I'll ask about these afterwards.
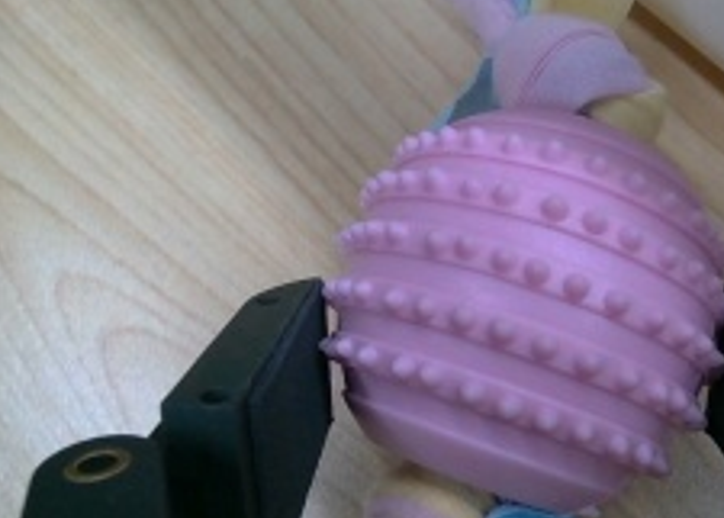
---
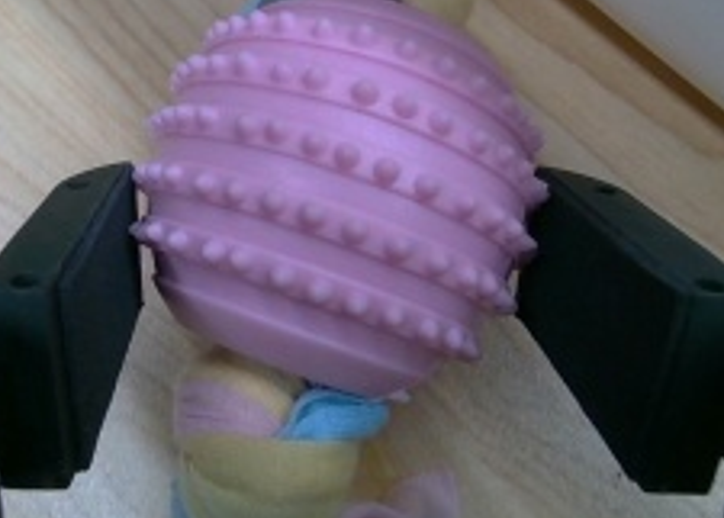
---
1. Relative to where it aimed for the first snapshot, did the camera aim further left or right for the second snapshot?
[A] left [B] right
B
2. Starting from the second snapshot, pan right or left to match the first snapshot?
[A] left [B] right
A
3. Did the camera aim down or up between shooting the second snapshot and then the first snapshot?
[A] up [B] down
A
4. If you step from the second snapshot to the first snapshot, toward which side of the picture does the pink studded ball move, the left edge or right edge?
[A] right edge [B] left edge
A
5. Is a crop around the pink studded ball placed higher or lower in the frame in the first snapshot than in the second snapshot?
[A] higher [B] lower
B
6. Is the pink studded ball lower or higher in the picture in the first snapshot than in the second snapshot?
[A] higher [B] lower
B
